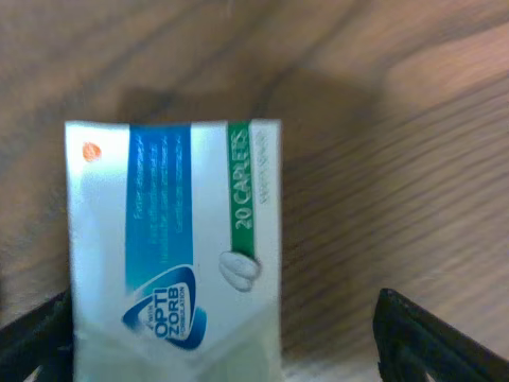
How far are the gripper fingertips from the white pill box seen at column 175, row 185? roughly 4.2 cm
